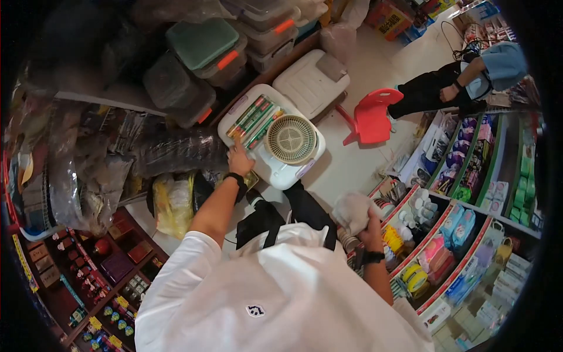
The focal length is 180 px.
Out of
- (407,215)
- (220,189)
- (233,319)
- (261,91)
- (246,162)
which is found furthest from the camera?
(407,215)

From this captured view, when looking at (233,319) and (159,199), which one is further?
(159,199)

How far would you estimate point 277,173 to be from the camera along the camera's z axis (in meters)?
0.850

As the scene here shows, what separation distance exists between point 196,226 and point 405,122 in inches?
70.88

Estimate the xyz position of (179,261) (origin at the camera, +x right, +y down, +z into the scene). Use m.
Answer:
(-0.164, 0.155, 0.246)

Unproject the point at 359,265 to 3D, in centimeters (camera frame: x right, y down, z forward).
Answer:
(24.4, 27.8, 43.3)

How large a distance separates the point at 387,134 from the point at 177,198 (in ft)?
4.443

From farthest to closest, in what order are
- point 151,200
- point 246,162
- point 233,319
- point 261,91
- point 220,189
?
point 151,200 → point 261,91 → point 246,162 → point 220,189 → point 233,319

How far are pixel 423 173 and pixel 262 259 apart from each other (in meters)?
1.366

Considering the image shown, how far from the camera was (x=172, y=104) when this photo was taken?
1.935 ft

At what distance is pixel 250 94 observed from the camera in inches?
31.70

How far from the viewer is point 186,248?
0.927 feet

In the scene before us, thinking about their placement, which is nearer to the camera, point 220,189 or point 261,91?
point 220,189

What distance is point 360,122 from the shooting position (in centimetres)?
104.2

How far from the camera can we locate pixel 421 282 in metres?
0.517

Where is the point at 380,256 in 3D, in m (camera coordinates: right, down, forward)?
(0.317, 0.260, 0.432)

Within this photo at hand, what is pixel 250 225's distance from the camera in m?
0.645

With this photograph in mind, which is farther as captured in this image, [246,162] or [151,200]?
[151,200]

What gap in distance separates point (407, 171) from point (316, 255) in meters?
1.220

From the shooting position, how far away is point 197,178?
1.276 meters

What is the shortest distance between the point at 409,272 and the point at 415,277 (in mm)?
49

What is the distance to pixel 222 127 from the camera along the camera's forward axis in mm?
820

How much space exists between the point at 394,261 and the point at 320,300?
3.119 ft
